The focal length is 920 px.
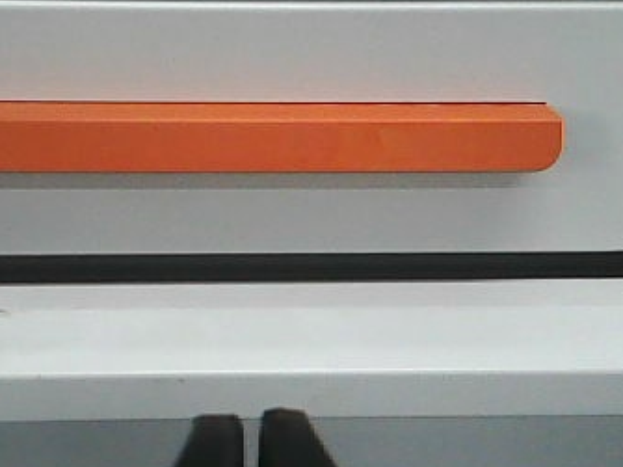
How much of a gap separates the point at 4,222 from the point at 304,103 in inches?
5.16

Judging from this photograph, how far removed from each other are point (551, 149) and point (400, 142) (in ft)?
0.193

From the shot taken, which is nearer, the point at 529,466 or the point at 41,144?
the point at 41,144

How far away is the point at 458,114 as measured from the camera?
0.367 m

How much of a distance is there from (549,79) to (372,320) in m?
0.120

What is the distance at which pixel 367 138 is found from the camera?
360 mm

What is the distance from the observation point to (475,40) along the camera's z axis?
37.2cm

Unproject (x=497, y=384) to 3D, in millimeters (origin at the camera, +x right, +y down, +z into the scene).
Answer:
(71, 58, 359)

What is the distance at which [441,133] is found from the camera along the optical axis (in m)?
0.362

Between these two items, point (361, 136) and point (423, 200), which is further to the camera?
point (423, 200)

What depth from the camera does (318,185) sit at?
0.379m

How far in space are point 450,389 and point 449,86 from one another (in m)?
0.121

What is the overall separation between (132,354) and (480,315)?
14.3cm

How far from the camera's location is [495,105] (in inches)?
14.90

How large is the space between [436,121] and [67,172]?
143mm

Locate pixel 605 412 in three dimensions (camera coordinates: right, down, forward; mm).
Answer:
(114, 69, 368)

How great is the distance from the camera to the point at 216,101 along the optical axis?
36.9cm

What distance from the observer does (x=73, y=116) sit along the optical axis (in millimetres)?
347

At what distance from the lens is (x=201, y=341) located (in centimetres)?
35.8

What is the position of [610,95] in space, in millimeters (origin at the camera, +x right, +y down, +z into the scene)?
(120, -55, 384)
